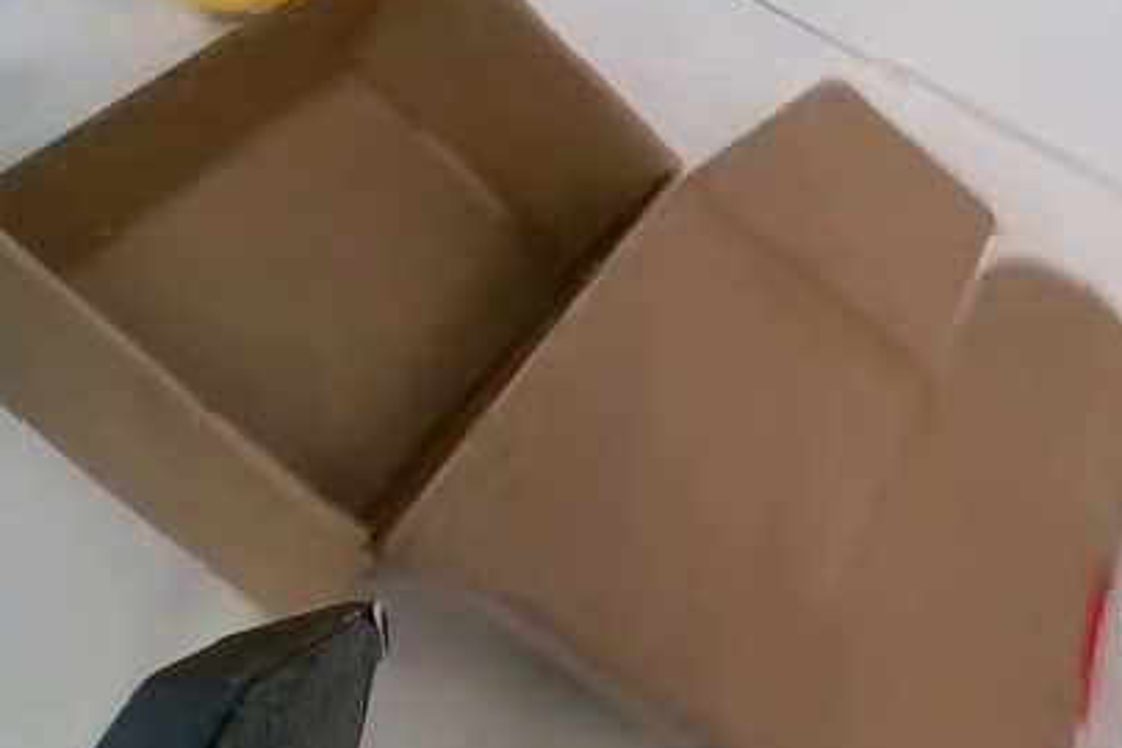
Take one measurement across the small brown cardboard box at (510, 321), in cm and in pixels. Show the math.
Actual span ≈ 23.5 cm
Edge pixels: (120, 103), (1082, 641)
Span in the image = √((1082 - 120)² + (641 - 103)²) = 1102 px
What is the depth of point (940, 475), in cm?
28.1
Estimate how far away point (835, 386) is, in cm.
28.8
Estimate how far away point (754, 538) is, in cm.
25.0
